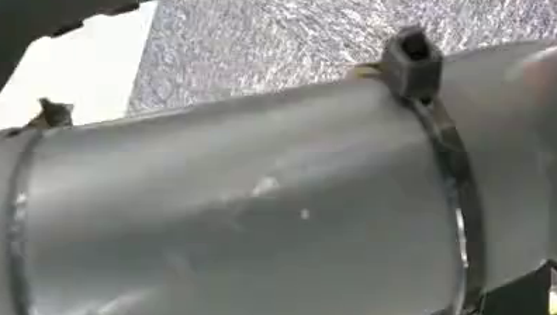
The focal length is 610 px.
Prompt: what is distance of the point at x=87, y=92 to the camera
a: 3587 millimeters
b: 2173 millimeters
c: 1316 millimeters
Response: c

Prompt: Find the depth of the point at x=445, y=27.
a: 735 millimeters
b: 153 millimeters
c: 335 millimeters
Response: a

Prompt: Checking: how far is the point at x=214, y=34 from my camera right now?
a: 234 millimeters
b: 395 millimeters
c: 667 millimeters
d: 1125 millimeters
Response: d

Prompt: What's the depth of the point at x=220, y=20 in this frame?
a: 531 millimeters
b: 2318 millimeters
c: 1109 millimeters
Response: c

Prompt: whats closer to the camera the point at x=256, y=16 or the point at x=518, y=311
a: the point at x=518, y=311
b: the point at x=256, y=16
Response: a

